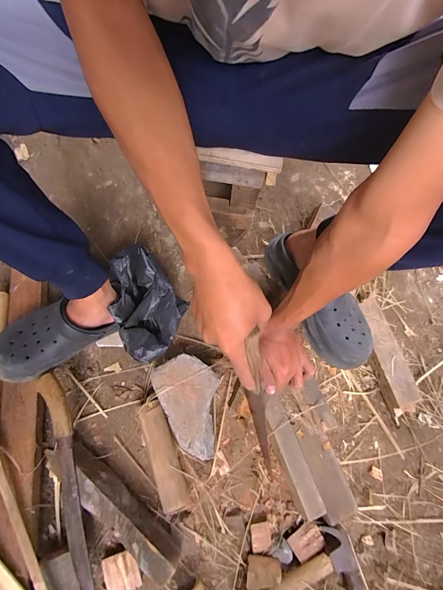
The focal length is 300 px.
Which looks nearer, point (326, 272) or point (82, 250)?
point (326, 272)

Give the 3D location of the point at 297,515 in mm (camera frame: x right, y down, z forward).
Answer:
(143, 414, 561)

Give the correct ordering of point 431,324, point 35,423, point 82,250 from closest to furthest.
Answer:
point 82,250 < point 35,423 < point 431,324

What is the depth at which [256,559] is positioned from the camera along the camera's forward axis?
0.522 m

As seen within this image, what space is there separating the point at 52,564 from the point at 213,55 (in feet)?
2.459

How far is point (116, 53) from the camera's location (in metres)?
0.245

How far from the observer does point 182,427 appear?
1.757 ft

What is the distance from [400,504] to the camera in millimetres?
567

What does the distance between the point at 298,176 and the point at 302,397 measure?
571mm

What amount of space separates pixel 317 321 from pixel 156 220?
0.465 m

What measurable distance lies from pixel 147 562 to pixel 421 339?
0.709 metres

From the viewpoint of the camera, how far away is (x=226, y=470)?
1.892 ft

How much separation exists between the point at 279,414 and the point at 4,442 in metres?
0.494

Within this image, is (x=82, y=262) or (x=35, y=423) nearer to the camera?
(x=82, y=262)

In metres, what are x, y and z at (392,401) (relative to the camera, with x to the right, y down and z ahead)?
(0.353, 0.220, 0.619)

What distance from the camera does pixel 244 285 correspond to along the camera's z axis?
12.11 inches

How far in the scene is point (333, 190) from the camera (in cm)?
80.0

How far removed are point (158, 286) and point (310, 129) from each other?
0.388 meters

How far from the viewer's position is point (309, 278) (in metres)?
0.389

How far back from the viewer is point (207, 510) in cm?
55.1

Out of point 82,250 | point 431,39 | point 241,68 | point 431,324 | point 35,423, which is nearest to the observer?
point 431,39

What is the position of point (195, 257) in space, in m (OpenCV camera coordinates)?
(-0.026, -0.037, 0.298)

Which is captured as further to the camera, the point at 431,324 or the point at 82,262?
the point at 431,324
